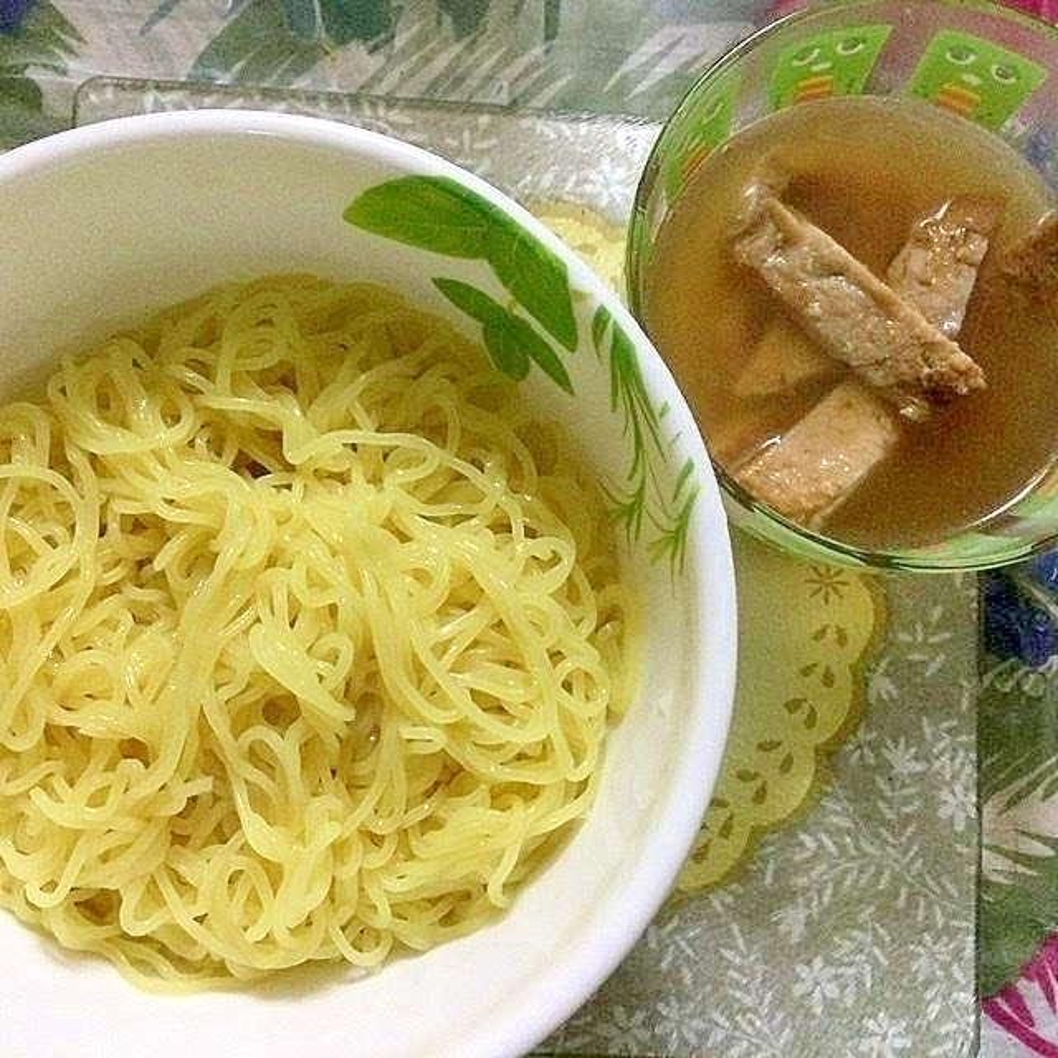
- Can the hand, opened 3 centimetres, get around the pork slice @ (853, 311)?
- yes
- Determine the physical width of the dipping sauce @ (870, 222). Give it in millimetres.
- To grasp the dipping sauce @ (870, 222), the gripper must open about 91 millimetres.
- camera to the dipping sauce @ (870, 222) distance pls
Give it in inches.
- The depth of the dipping sauce @ (870, 222) is 17.9 inches.
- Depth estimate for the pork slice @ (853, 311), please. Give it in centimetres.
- The camera sees the pork slice @ (853, 311) at a depth of 44.3 centimetres.
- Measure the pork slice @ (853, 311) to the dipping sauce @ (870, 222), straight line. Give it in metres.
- Measured in 3D, the distance from the pork slice @ (853, 311) to the dipping sauce @ (870, 222) is 0.022 metres.
